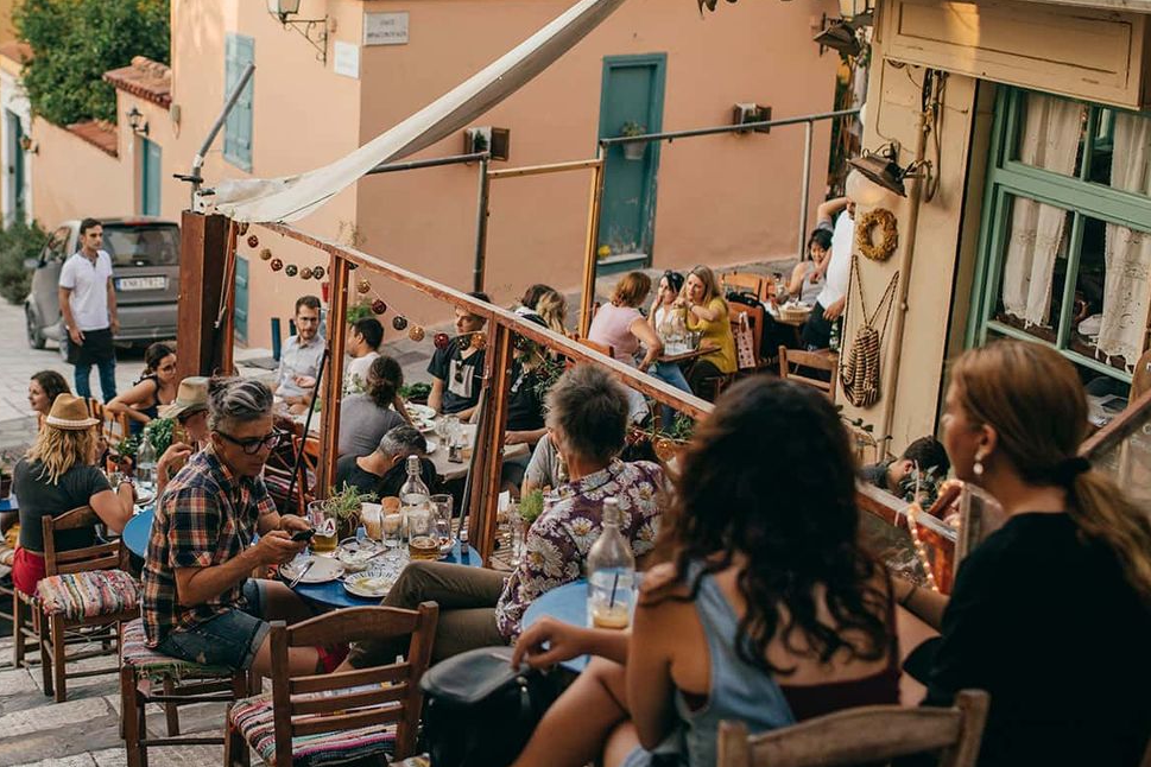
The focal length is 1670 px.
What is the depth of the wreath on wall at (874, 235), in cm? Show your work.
Endpoints: (876, 208), (876, 262)
Real size ≈ 30.0 cm
Size in pixels = 262 - 208 = 54 px
Distance = focal length × real size / size in pixels = 1670 × 30.0 / 54 = 927.8 cm
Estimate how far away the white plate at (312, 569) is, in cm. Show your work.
Endpoints: (281, 569), (345, 569)
Real size ≈ 24.0 cm
Size in pixels = 345 - 281 = 64 px
Distance = focal length × real size / size in pixels = 1670 × 24.0 / 64 = 626.2 cm
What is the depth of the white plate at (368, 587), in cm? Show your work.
Endpoints: (343, 582), (396, 580)
Real size ≈ 19.5 cm
Size in pixels = √((396 - 343)² + (582 - 580)²) = 53 px
Distance = focal length × real size / size in pixels = 1670 × 19.5 / 53 = 614.4 cm
